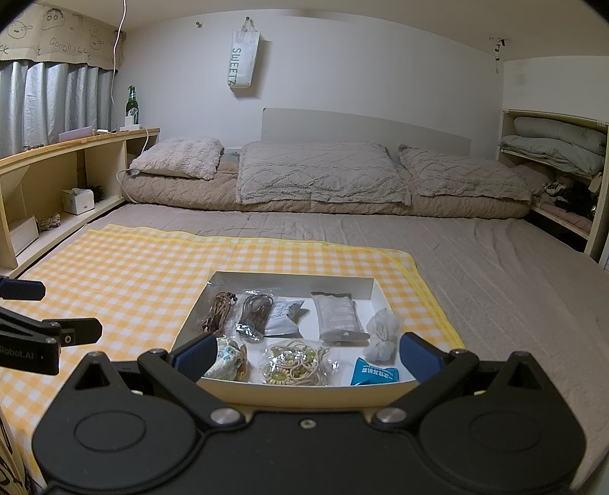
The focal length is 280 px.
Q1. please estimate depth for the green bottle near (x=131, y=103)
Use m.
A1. 1.070 m.

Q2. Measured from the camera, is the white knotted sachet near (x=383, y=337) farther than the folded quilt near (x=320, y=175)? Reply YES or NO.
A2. NO.

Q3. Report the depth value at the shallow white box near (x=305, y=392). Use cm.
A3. 29.8 cm.

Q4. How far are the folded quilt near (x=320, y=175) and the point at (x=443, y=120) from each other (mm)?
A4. 846 mm.

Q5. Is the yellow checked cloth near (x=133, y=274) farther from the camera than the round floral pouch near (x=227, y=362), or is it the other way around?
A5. The yellow checked cloth.

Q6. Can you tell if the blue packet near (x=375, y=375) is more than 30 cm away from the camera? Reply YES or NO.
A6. YES.

